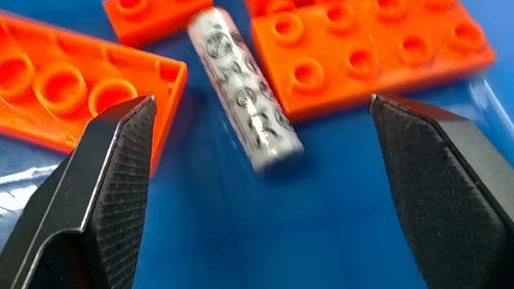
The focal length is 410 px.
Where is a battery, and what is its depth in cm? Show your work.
Location: (266, 135)
Endpoints: (220, 99), (264, 78)
Apparent size = √((264 − 220)² + (99 − 78)²) = 49 px
Real size ≈ 1.4 cm
Depth = focal length × real size ÷ apparent size = 410 × 1.4 ÷ 49 = 11.7 cm
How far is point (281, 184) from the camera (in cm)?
11.3
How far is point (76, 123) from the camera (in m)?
0.115
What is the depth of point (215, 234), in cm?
10.8
